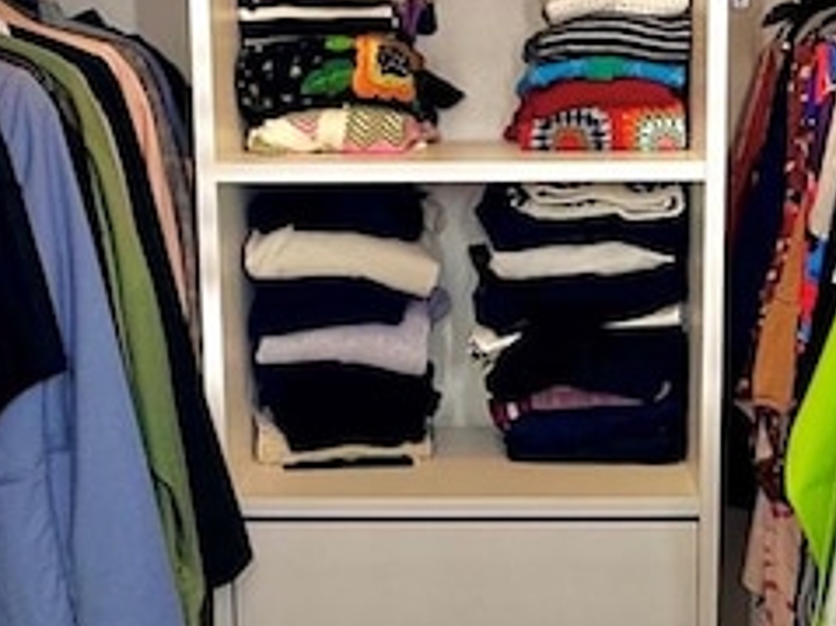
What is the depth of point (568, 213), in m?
2.025
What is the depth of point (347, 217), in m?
2.055
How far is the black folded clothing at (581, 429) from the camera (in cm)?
204.7
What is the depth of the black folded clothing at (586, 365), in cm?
204.9
